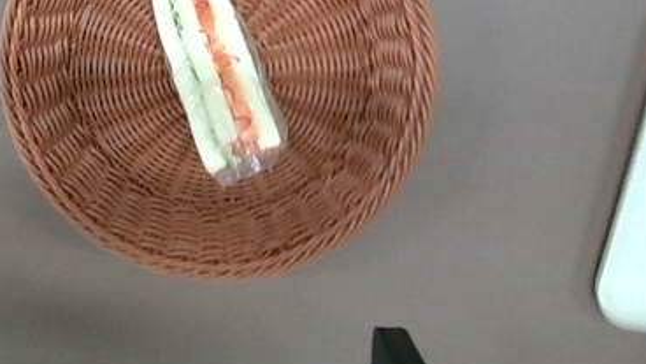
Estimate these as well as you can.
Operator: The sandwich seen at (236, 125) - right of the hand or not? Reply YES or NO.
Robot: YES
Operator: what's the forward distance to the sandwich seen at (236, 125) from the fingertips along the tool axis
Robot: 0.236 metres along the approach axis.
